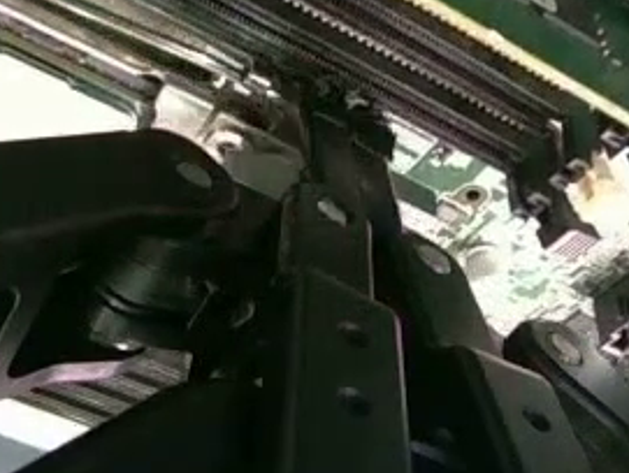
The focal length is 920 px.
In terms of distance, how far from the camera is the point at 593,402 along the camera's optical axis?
113mm

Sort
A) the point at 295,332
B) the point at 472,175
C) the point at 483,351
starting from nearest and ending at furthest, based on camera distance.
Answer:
the point at 295,332 → the point at 483,351 → the point at 472,175

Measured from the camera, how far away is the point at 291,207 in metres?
0.12

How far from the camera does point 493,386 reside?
0.10 meters

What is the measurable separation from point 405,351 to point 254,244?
2.3 centimetres

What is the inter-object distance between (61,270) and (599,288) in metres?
0.12

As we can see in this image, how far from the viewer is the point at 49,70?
14.5 cm

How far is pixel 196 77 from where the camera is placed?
149mm

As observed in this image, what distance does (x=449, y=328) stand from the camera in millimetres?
112

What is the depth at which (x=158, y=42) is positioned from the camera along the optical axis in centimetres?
14.4

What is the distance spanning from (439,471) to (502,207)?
3.37 inches

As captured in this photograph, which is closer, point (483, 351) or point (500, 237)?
point (483, 351)

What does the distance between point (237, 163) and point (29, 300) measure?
0.147ft

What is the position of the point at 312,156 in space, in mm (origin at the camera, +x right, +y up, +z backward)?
(0, 12, -136)

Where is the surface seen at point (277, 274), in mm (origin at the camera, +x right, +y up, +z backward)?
(-4, -4, -105)

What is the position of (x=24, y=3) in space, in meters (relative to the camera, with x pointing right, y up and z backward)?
(-0.045, 0.036, -0.139)

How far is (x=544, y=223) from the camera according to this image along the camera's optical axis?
0.493 feet

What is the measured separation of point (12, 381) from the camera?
0.10 m

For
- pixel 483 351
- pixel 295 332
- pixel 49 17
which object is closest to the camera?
pixel 295 332

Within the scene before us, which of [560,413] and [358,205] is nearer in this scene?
[560,413]

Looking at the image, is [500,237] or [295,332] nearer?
[295,332]
